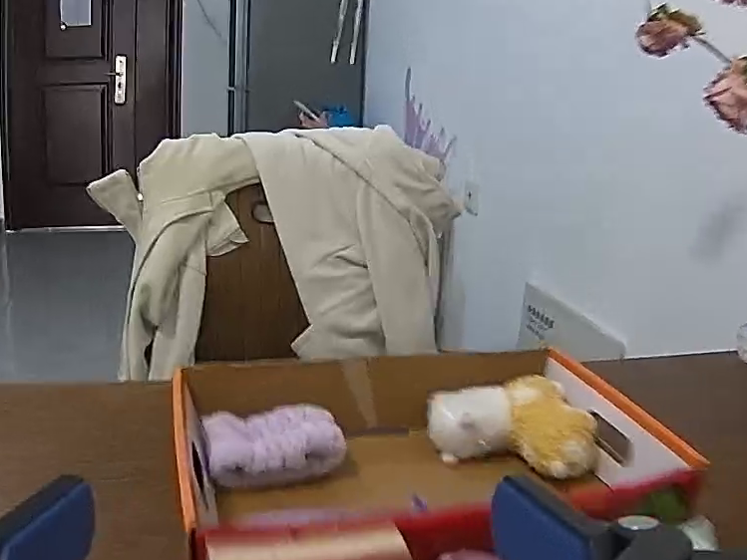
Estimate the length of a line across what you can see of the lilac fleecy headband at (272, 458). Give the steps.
Real size ≈ 5.9 cm
Edges: (267, 410), (275, 487)
Size in pixels = √((275 - 267)² + (487 - 410)²) = 77 px
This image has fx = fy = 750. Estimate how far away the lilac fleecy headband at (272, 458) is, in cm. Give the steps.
Depth = focal length · real size / size in pixels = 750 · 5.9 / 77 = 57.5 cm
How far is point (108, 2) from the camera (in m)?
4.369
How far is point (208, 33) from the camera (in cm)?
446.9
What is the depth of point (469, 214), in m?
2.038
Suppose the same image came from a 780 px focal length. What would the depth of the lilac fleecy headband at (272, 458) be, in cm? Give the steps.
Depth = focal length · real size / size in pixels = 780 · 5.9 / 77 = 59.8 cm
